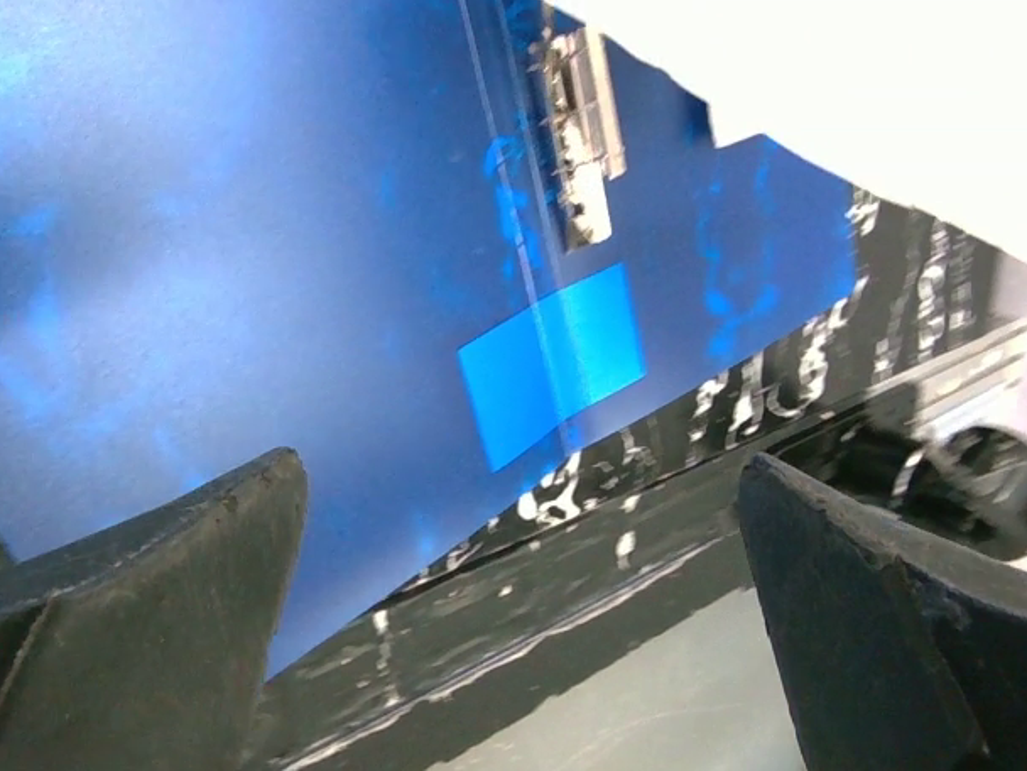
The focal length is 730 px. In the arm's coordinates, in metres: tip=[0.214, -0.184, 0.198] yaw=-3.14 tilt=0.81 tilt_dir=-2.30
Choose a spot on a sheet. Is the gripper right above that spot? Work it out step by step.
Sheet: pixel (968, 82)
Spot straight below the gripper: (262, 302)
Error right in the image ≈ 0.181 m
Error up in the image ≈ 0.082 m
Image right, in the arm's axes = (cos(yaw), sin(yaw)) = (cos(-3.14), sin(-3.14)) = (-1.000, -0.002)
Image up, in the arm's axes = (-sin(yaw), cos(yaw)) = (0.002, -1.000)
Move = error right × image right + error up × image up = 0.181 × (-1.000, -0.002) + 0.082 × (0.002, -1.000) = (-0.181, -0.082) m
Goal = tip + move = (0.214, -0.184) + (-0.181, -0.082) = (0.033, -0.266) m
Length of the move = √((-0.181)² + (-0.082)²) = 0.199 m
Lined up (within 0.02 m)? 0.199 ≥ 0.02, so no
